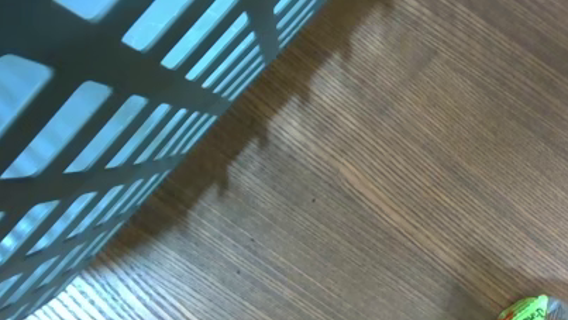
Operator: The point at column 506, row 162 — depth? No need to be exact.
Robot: Around 272 millimetres.
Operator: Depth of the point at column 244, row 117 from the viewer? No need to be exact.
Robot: Approximately 291 millimetres.
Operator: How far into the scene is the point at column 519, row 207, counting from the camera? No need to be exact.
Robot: Somewhere near 270 millimetres.
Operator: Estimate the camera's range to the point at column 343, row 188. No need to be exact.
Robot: I'd estimate 283 millimetres.
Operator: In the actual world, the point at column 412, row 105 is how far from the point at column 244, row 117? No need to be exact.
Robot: About 104 millimetres, straight-line.
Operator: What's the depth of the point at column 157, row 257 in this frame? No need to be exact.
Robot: The depth is 295 millimetres.
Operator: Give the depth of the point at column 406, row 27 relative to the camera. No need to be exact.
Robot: I'd say 282 millimetres.
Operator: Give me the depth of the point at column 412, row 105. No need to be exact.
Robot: It's roughly 280 millimetres from the lens.
